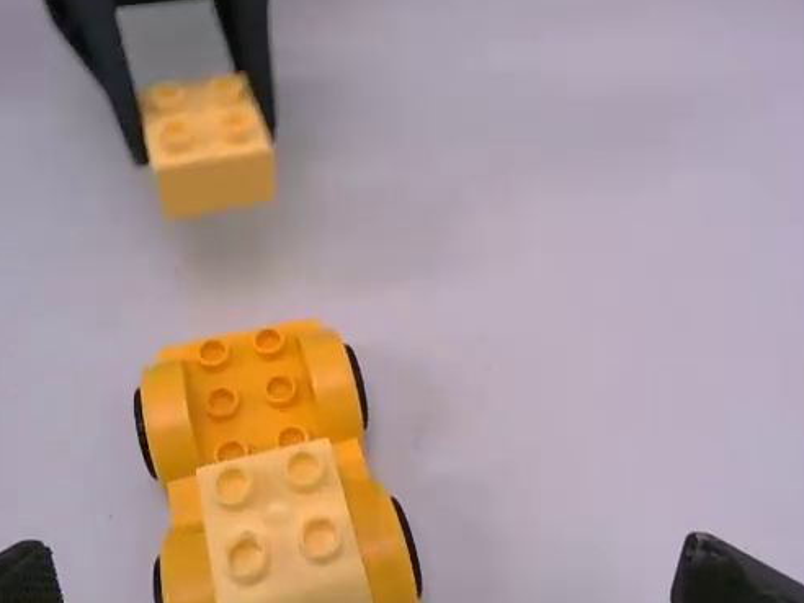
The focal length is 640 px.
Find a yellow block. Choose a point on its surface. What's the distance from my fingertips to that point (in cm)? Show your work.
Where the fingertips would meet: pixel (364, 574), depth ~ 9.5 cm
Yellow block: pixel (294, 600), depth ~ 13.4 cm
Ahead = object depth - fingertip depth = 13.4 - 9.5 = 3.9 cm
Right of the fingertips ~ -1.4 cm
Down from the fingertips ~ 2.0 cm
Straight-line distance = sqrt(ahead**2 + right**2 + down**2) = sqrt(3.9**2 + (-1.4)**2 + 2.0**2) = 4.6 cm
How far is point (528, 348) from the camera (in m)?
0.213
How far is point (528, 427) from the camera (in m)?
0.198
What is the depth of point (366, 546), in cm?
14.4
